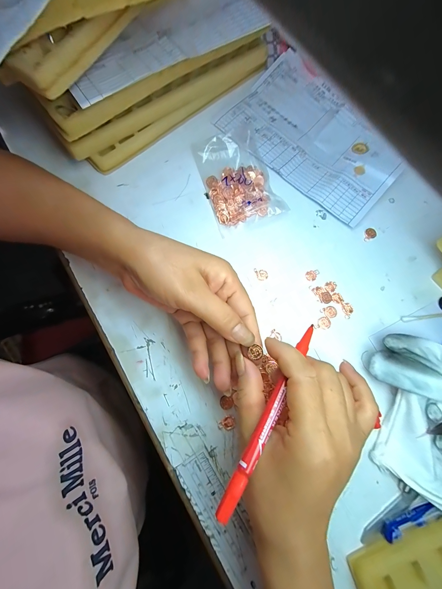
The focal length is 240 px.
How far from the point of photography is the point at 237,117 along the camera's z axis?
28.9 cm

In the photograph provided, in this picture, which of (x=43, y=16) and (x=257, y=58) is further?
(x=257, y=58)

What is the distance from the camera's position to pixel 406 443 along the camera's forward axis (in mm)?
205

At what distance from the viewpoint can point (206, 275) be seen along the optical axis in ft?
0.574

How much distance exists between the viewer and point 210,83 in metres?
0.275

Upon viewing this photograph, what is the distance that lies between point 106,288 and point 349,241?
0.261m

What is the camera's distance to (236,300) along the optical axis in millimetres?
183

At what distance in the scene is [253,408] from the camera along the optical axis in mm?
165

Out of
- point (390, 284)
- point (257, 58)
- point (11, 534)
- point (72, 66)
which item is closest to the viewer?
point (11, 534)

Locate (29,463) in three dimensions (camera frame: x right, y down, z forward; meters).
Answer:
(-0.133, 0.117, 0.169)

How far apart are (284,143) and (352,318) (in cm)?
21.7

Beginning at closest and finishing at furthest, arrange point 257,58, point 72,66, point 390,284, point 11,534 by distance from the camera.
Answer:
point 11,534
point 72,66
point 390,284
point 257,58

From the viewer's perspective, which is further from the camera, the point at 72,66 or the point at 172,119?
the point at 172,119

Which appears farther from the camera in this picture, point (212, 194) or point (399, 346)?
point (212, 194)

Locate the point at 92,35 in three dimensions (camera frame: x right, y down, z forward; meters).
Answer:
(-0.100, -0.203, 0.190)

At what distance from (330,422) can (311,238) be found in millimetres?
186

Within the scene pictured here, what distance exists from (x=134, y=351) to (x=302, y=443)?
161 mm

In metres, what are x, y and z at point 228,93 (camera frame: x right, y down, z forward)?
(0.009, -0.248, 0.300)

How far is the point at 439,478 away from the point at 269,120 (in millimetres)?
391

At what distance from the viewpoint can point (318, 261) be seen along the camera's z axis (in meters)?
0.258

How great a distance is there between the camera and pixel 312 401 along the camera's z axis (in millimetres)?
141

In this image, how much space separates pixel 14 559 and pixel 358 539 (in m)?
0.249

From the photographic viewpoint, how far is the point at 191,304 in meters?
0.166
